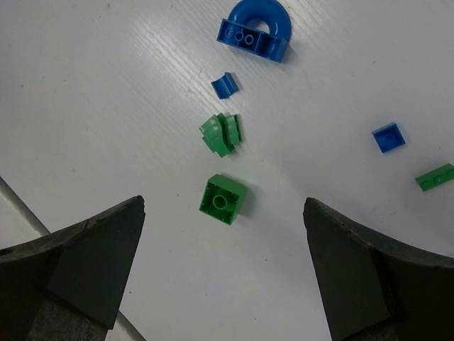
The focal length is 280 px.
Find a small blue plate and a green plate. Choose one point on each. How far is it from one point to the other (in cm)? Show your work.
Small blue plate: at (390, 136), depth ≈ 19.6 cm
Green plate: at (435, 177), depth ≈ 19.2 cm
Difference across the image ≈ 4.1 cm
Depth difference = 19.6 - 19.2 = 0.4 cm
Distance = sqrt(difference across the image^2 + depth difference^2) = sqrt(4.1^2 + 0.4^2) = 4.1 cm
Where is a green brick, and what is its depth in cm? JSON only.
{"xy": [224, 199], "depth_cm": 24.9}
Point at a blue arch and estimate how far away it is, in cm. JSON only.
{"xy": [254, 30], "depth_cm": 19.4}
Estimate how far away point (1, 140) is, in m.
0.350
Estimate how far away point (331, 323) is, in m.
0.107
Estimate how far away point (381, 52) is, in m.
0.189
